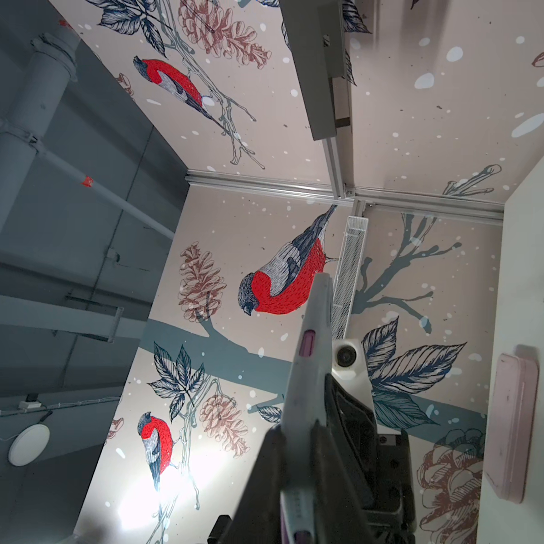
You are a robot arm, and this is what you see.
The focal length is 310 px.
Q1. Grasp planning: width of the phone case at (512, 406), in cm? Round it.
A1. around 7 cm

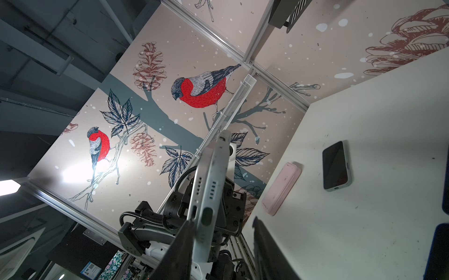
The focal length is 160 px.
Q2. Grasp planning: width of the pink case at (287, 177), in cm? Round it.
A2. around 7 cm

